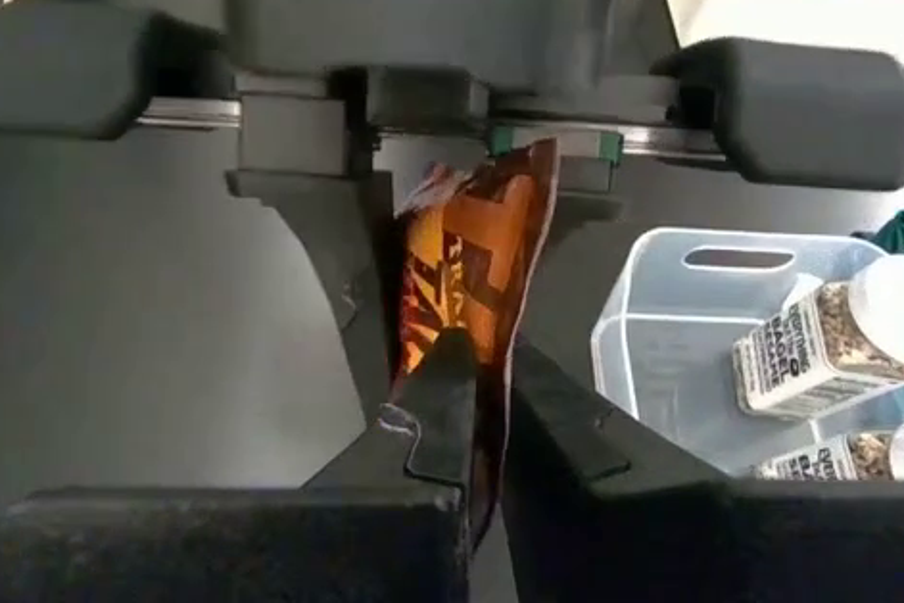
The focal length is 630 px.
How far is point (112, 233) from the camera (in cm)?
36.7
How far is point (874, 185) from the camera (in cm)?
11.2
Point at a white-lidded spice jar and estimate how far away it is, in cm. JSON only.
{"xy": [858, 337], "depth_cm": 26.3}
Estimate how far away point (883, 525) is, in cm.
3.4
